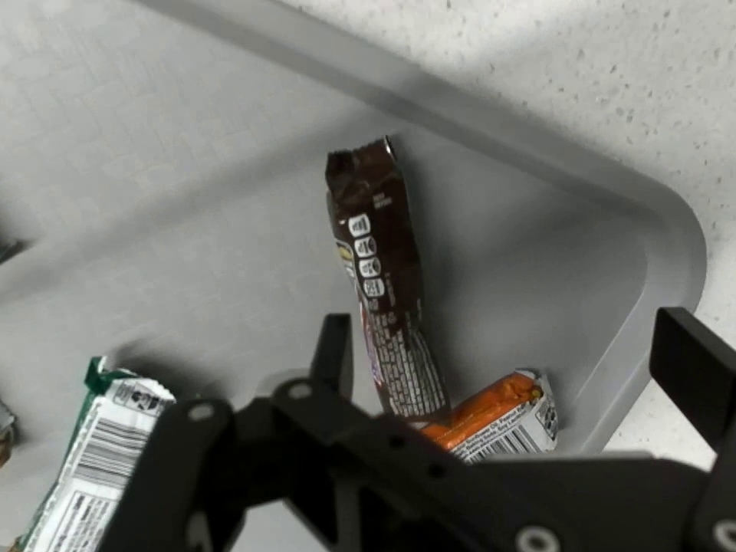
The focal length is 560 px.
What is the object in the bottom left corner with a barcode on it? It is a packet with a white and green wrapper.
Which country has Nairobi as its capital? Nairobi is the capital of Kenya.
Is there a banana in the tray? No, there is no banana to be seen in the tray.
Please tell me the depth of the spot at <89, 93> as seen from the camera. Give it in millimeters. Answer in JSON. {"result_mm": 208}
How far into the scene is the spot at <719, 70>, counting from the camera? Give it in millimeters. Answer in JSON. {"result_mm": 230}
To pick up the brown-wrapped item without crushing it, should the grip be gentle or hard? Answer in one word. Gentle
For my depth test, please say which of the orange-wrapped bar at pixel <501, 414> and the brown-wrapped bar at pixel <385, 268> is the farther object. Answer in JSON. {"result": "orange-wrapped bar"}
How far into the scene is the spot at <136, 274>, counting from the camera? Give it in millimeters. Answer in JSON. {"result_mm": 239}
